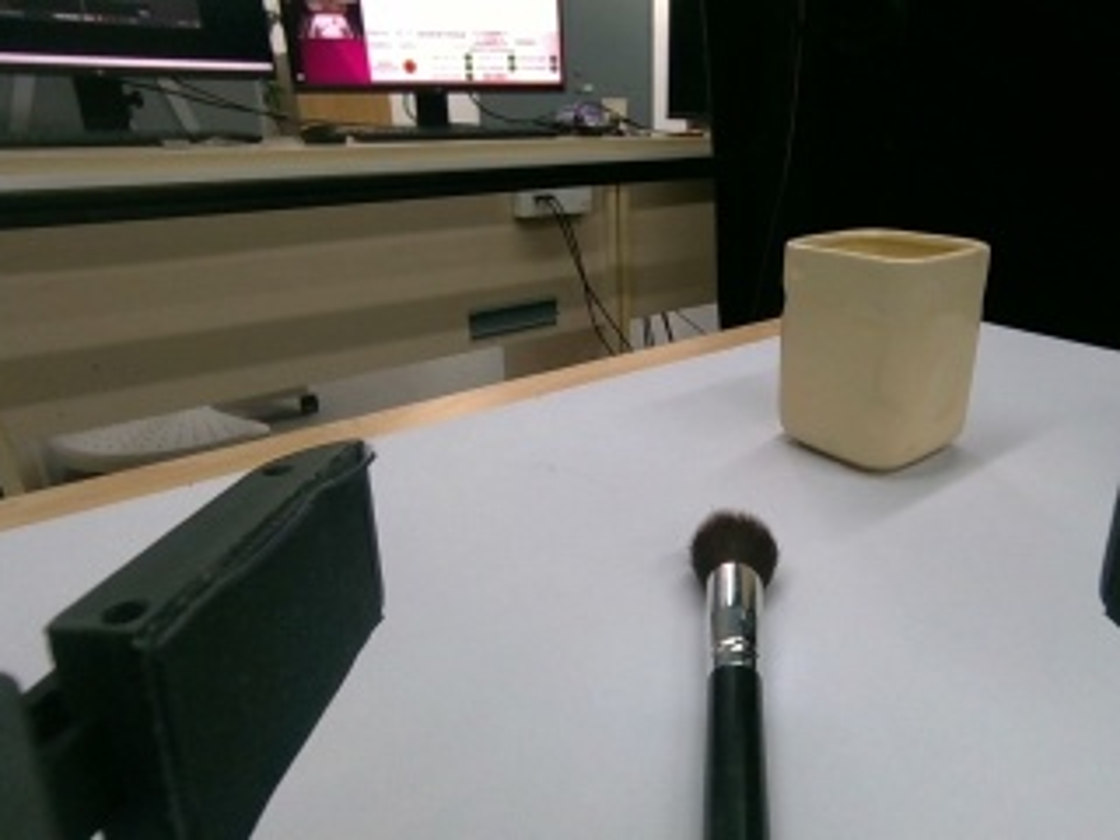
Between the claim that the cup is further left than the monitor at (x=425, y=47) and the claim that the monitor is further left than the cup, which is mistaken, the first claim or the second claim? Return JSON.
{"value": "the first claim"}
From the viewpoint of someone looking out from the camera, is the cup on their left or right? Return JSON.
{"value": "right"}
